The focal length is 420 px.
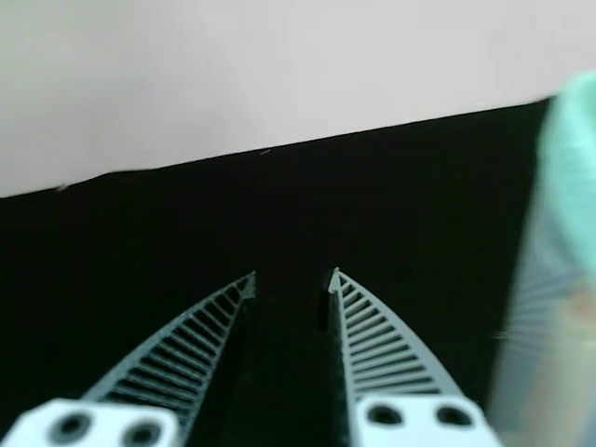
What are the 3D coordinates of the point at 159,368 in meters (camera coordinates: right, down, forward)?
(-0.031, 0.032, 0.095)

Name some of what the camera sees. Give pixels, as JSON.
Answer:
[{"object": "black cloth", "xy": [140, 243]}, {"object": "pouch", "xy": [557, 278]}, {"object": "white wall", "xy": [233, 66]}]

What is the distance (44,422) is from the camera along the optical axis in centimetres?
7.3

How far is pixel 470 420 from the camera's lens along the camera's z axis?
0.077 m

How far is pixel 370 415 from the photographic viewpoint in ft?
0.259

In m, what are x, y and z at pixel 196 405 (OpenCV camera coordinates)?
(-0.021, 0.036, 0.086)

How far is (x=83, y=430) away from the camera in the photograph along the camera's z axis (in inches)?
2.89

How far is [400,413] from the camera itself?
78mm

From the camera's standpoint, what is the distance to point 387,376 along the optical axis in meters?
0.093

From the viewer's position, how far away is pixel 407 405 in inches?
3.12

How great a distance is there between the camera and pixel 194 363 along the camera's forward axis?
0.320 ft

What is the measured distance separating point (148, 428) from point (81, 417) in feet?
0.040
